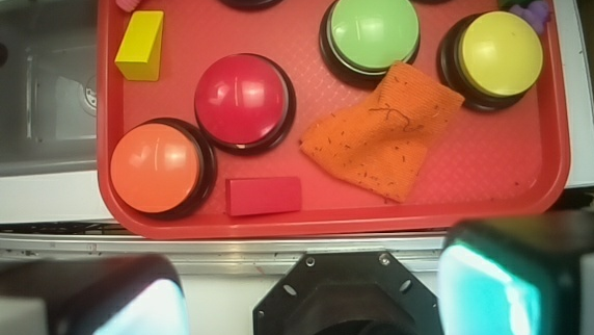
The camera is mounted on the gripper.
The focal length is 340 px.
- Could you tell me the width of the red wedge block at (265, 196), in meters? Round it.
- 0.03 m, roughly.
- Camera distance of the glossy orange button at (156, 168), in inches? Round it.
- About 11 in from the camera.
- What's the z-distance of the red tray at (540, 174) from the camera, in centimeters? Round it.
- Roughly 30 cm.
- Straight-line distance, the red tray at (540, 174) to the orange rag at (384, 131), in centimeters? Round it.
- Roughly 15 cm in a straight line.
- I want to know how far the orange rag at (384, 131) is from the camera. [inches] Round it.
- I'd say 11 in.
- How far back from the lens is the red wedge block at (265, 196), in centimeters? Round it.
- It's about 29 cm away.
